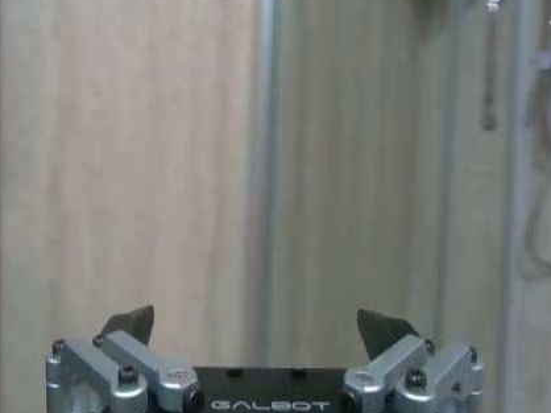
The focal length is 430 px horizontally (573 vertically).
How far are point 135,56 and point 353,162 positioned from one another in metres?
0.418

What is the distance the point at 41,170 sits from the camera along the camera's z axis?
0.605m

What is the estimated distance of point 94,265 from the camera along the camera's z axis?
0.679 metres

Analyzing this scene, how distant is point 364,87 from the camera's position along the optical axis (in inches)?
31.24

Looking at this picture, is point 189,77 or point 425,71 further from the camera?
point 189,77

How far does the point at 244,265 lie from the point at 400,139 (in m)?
0.379

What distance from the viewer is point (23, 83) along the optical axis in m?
0.576

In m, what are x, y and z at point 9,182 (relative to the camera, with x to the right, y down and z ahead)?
(-0.375, -0.025, 0.574)

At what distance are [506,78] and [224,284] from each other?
0.567 meters

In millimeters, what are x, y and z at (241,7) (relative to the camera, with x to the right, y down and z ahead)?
(-70, -310, 874)

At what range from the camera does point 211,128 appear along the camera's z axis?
838 mm

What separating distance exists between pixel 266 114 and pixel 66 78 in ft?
1.368

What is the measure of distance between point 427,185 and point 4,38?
65.5 centimetres

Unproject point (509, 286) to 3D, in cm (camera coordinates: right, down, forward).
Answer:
(35.1, 8.9, 68.7)

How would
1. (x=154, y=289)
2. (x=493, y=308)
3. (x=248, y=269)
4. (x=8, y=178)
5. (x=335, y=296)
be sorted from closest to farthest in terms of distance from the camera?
(x=8, y=178) < (x=493, y=308) < (x=154, y=289) < (x=335, y=296) < (x=248, y=269)

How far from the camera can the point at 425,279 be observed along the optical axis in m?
0.723

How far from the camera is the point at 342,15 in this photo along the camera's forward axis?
2.703ft

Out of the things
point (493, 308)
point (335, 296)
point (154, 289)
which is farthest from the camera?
point (335, 296)

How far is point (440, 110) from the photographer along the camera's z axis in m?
0.693

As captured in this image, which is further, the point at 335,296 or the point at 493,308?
the point at 335,296

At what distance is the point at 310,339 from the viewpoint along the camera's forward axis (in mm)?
898

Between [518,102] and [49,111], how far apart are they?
69.1cm

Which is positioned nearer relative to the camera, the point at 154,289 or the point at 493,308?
the point at 493,308
